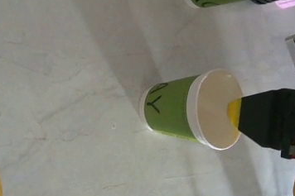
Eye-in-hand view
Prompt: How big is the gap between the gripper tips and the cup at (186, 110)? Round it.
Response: around 0.26m

